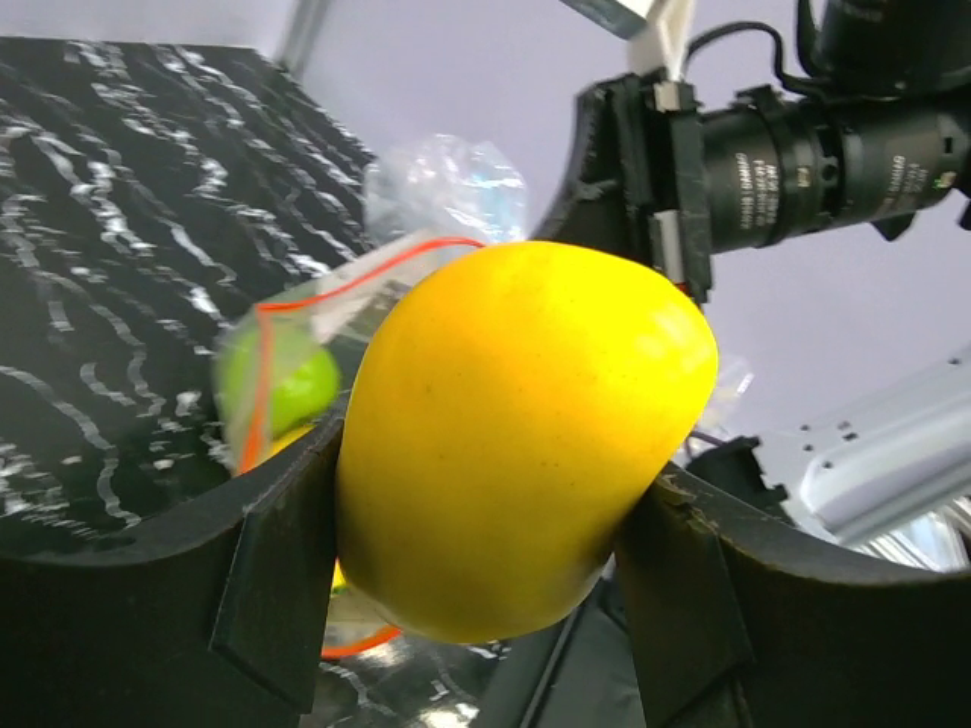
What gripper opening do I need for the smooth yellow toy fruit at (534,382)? Around 5.5 centimetres, I'd say.
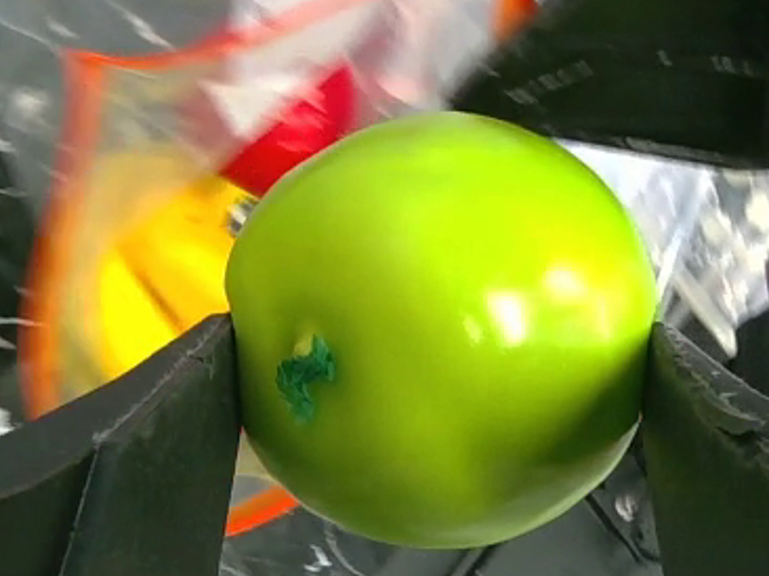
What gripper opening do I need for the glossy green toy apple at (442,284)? Around 6.8 centimetres, I'd say.
